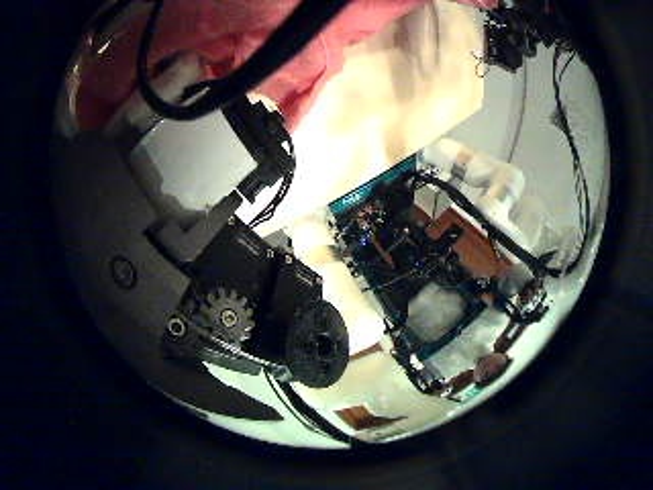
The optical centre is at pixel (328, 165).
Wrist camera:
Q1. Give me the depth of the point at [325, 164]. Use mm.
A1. 291 millimeters

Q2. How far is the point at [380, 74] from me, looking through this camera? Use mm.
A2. 246 millimeters

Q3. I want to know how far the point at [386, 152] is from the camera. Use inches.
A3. 13.2 inches

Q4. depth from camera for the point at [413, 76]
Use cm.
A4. 27.0 centimeters

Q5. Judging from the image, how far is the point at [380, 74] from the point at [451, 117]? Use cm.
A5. 31.3 centimeters

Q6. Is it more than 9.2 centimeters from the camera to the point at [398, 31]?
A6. yes

